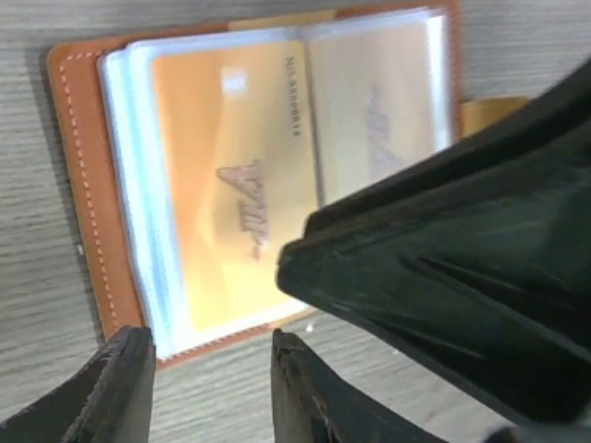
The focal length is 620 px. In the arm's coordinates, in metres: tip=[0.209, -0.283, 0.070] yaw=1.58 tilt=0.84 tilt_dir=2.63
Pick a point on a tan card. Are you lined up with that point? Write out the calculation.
Tan card: at (234, 104)
Spot straight below the gripper: (132, 306)
Offset right in the image ≈ 0.032 m
Offset up in the image ≈ 0.062 m
Image right, in the arm's axes = (cos(yaw), sin(yaw)) = (cos(1.58), sin(1.58)) = (-0.009, 1.000)
Image up, in the arm's axes = (-sin(yaw), cos(yaw)) = (-1.000, -0.009)
Move = offset right × image right + offset up × image up = 0.032 × (-0.009, 1.000) + 0.062 × (-1.000, -0.009) = (-0.062, 0.031) m
Goal = tip + move = (0.209, -0.283) + (-0.062, 0.031) = (0.147, -0.252) m
Distance to move = √((-0.062)² + 0.031²) = 0.069 m
Lined up (within 0.02 m)? 0.069 ≥ 0.02, so no
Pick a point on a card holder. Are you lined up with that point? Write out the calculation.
Card holder: at (73, 63)
Spot straight below the gripper: (132, 306)
Offset right in the image ≈ -0.015 m
Offset up in the image ≈ 0.071 m
Image right, in the arm's axes = (cos(yaw), sin(yaw)) = (cos(1.58), sin(1.58)) = (-0.009, 1.000)
Image up, in the arm's axes = (-sin(yaw), cos(yaw)) = (-1.000, -0.009)
Move = offset right × image right + offset up × image up = -0.015 × (-0.009, 1.000) + 0.071 × (-1.000, -0.009) = (-0.071, -0.016) m
Goal = tip + move = (0.209, -0.283) + (-0.071, -0.016) = (0.138, -0.299) m
Distance to move = √((-0.071)² + (-0.016)²) = 0.073 m
Lined up (within 0.02 m)? 0.073 ≥ 0.02, so no
